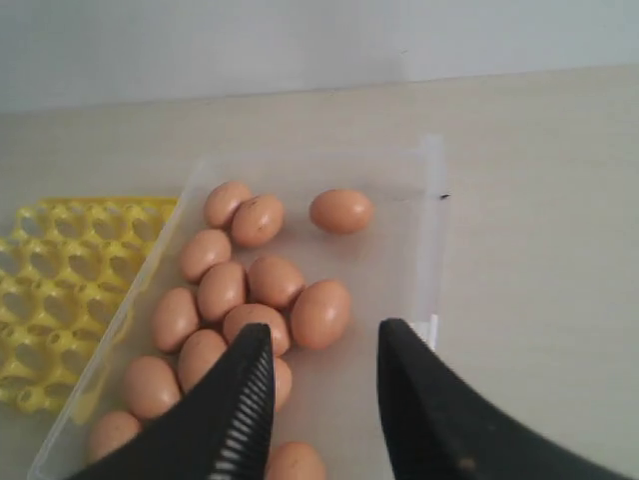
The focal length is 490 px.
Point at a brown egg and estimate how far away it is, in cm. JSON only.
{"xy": [340, 212], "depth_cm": 42.7}
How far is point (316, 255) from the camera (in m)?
0.463
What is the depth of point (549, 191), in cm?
45.5
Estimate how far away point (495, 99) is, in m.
0.554
